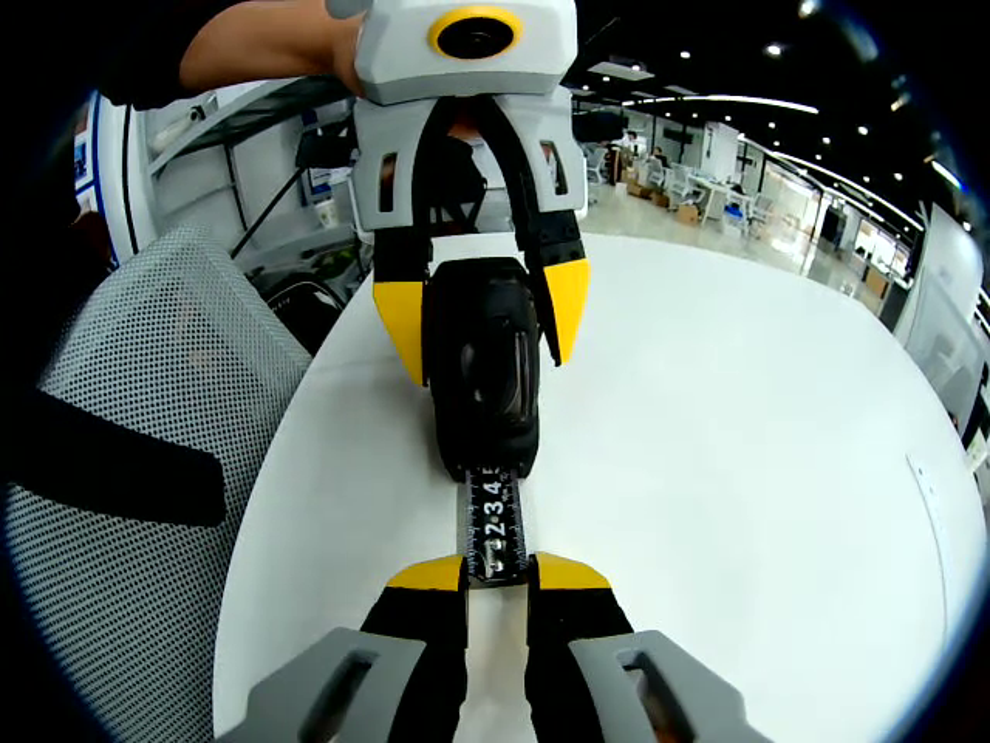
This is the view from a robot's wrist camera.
For a two-finger grasp, how wide is the numbered blade at (x=497, y=542)?
Answer: 2.2 centimeters
